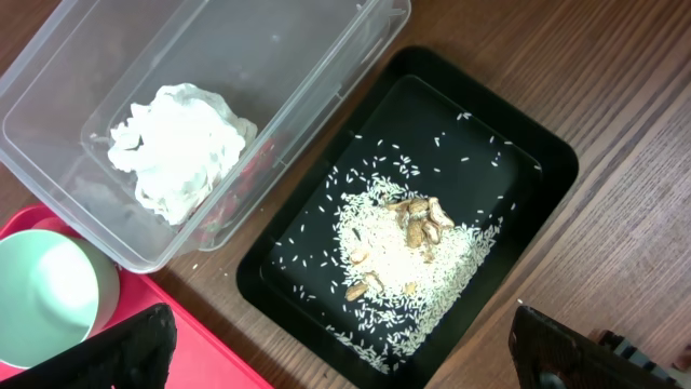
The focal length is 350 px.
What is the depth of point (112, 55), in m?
0.33
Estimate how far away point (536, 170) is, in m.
0.33
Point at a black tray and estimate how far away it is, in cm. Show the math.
Location: (423, 92)
Opposite edges: (312, 351), (500, 99)
Apparent span = √((500 - 312)² + (351 - 99)²) = 314 px
Actual span ≈ 27.3 cm
Distance from the camera = focal length × actual span / apparent span = 350 × 27.3 / 314 = 30.4 cm
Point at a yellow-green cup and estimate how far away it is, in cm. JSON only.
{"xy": [58, 275], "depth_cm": 34.5}
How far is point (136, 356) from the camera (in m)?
0.08
